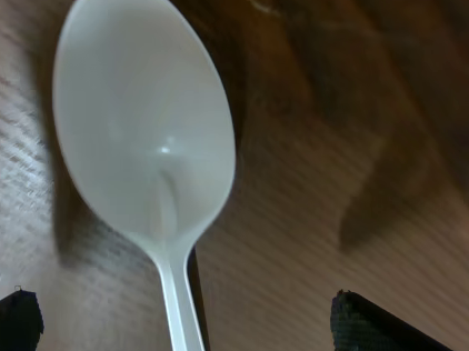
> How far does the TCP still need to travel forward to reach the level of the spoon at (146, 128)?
The spoon at (146, 128) is 0.9 centimeters ahead.
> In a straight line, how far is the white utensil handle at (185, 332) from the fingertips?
Distance is 2.8 centimeters.
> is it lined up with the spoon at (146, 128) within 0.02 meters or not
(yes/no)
no
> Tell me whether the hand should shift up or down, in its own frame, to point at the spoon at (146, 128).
The gripper should go up.
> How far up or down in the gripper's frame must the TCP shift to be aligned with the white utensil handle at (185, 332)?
Go 2.4 centimeters down.
